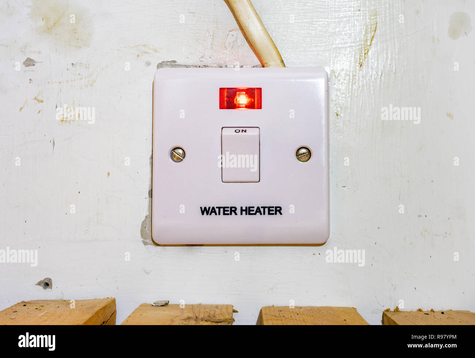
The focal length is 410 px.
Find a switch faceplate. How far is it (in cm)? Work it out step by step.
Position in the image: (265, 139)
Opposite edges: (194, 243), (287, 67)
Apparent size = √((287 - 194)² + (243 - 67)²) = 199 px
Physical size ≈ 9.7 cm
Depth = focal length × physical size / apparent size = 410 × 9.7 / 199 = 20.0 cm
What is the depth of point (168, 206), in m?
0.200
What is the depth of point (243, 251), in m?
0.211
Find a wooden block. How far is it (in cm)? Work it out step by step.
Position in the image: (180, 315)
Opposite edges: (125, 318), (232, 313)
Apparent size = √((232 - 125)² + (318 - 313)²) = 107 px
Physical size ≈ 5.1 cm
Depth = focal length × physical size / apparent size = 410 × 5.1 / 107 = 19.5 cm
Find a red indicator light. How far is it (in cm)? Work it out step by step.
Position in the image: (240, 98)
Opposite edges: (219, 98), (261, 98)
Apparent size = 261 - 219 = 42 px
Physical size ≈ 2.1 cm
Depth = focal length × physical size / apparent size = 410 × 2.1 / 42 = 20.5 cm
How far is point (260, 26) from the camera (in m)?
0.207
